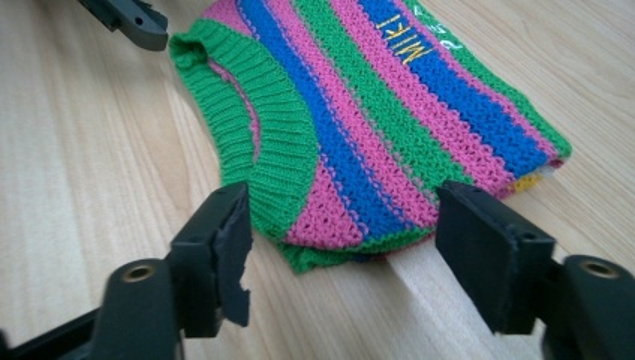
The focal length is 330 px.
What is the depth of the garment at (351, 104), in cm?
15.1
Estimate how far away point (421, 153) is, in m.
0.127
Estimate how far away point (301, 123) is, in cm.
13.9
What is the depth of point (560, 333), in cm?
6.1
